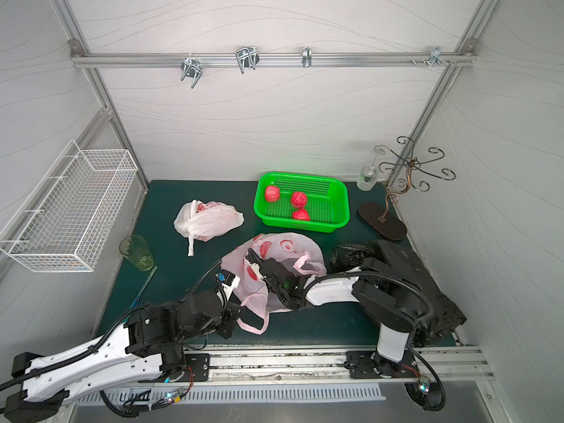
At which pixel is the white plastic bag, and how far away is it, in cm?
(204, 222), 94.8 cm
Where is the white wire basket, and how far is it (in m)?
(89, 188), 0.779 m
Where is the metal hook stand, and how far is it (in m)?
(413, 165), 0.856 m
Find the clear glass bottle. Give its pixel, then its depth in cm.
(367, 178), 97.2 cm
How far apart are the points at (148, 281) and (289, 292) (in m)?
0.526
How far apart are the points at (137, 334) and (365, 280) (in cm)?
45.7
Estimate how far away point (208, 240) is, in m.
1.022
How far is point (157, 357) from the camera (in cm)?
63.1
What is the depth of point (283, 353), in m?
0.782
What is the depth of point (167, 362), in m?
0.636
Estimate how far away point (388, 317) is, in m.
0.480
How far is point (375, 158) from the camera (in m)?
0.901
